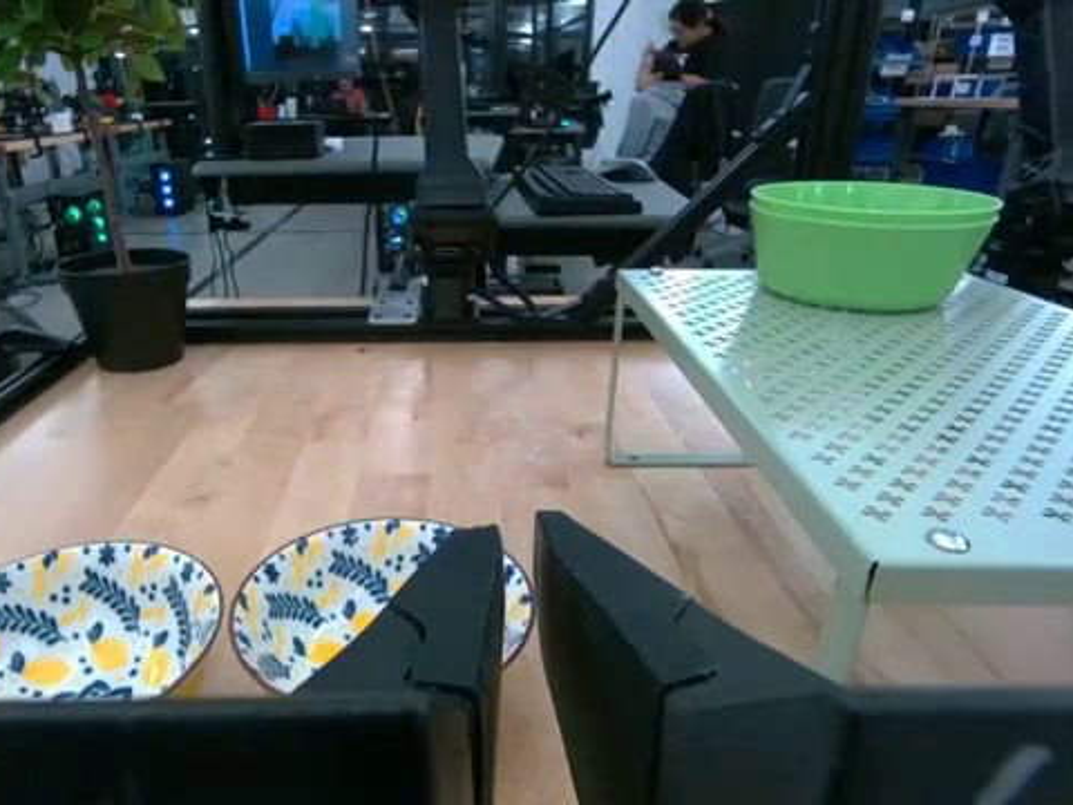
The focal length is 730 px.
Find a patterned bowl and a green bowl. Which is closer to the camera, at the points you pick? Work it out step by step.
Patterned bowl: at (81, 624), depth ≈ 32.0 cm
Green bowl: at (850, 267), depth ≈ 35.5 cm
Compare the depths: 32.0 < 35.5
Closer: patterned bowl
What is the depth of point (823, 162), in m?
0.706
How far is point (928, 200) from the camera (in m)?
0.394
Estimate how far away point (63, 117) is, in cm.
397.7
